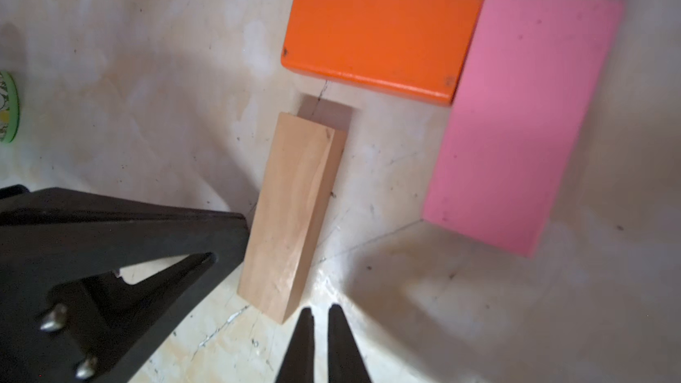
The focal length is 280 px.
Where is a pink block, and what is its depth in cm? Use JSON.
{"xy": [541, 40], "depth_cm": 6.7}
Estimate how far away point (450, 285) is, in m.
0.093
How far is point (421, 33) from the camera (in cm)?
7.9
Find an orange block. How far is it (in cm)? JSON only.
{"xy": [383, 37], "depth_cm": 8.4}
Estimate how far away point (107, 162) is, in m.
0.181
